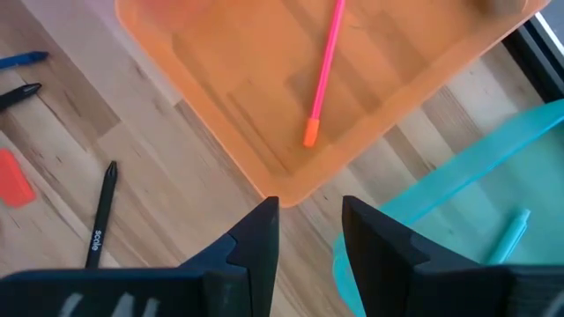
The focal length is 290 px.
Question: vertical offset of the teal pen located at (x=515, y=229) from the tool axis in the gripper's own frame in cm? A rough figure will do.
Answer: Down 10 cm

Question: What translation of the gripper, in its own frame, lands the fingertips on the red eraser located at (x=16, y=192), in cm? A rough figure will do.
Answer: Left 26 cm, then down 6 cm, then forward 13 cm

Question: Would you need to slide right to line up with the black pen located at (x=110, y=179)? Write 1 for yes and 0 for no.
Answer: 0

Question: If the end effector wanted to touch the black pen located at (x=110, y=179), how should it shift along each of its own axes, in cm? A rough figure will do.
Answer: Left 17 cm, then down 5 cm, then forward 14 cm

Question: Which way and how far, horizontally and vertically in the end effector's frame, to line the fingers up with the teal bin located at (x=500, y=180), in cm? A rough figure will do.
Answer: Right 19 cm, then down 6 cm

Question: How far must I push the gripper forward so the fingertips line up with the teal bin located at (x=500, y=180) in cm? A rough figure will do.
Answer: Roughly 15 cm

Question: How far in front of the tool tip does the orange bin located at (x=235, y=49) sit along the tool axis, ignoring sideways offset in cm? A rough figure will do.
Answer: Roughly 18 cm

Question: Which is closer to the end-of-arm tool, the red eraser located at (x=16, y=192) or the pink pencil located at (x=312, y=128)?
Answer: The pink pencil

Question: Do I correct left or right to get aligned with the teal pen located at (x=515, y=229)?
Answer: Right

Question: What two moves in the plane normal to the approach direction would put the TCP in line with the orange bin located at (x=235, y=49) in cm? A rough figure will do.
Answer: Left 6 cm, then up 6 cm

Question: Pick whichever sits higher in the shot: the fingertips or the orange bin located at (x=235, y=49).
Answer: The orange bin located at (x=235, y=49)

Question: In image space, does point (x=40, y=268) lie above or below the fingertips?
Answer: Below

